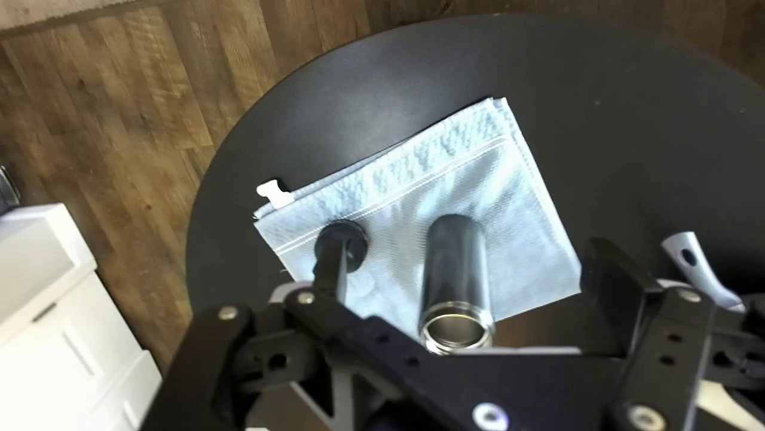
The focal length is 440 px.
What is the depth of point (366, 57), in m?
0.525
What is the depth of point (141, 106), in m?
1.408
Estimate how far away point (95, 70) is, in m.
1.376
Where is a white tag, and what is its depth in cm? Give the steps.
Pixel: (280, 198)
Edges: (263, 183), (286, 205)
Size in the image = √((286 − 263)² + (205 − 183)²) = 32 px
Physical size ≈ 4.5 cm
Depth = focal length × physical size ÷ size in the image = 440 × 4.5 ÷ 32 = 61.9 cm
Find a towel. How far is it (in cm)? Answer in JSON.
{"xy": [461, 169], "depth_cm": 58.2}
